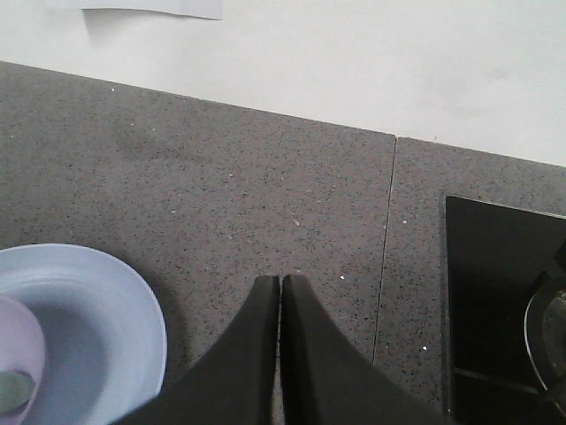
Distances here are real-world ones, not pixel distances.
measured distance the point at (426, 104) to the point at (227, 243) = 0.306 metres.
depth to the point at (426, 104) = 0.541 metres.
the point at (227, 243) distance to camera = 0.418 metres.
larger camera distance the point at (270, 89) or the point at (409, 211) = The point at (270, 89).
